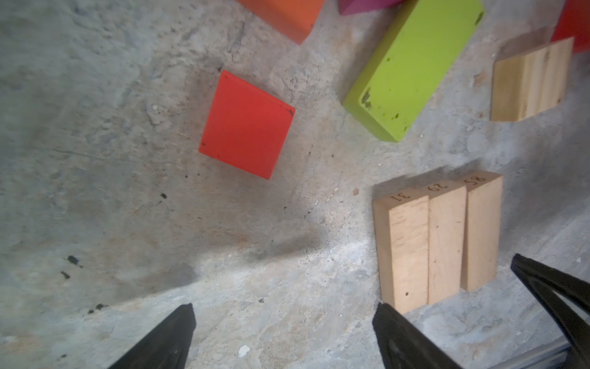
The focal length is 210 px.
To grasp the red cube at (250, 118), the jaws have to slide left.
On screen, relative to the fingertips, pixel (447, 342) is lower.
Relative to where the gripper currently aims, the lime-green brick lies 6.3 cm right and 10.8 cm up.
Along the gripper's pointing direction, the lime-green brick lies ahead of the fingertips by 4.2 cm.
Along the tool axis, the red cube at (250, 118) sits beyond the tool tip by 2.2 cm.
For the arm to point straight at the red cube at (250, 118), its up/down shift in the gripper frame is 7.7 cm up.
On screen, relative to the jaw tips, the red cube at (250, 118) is higher.
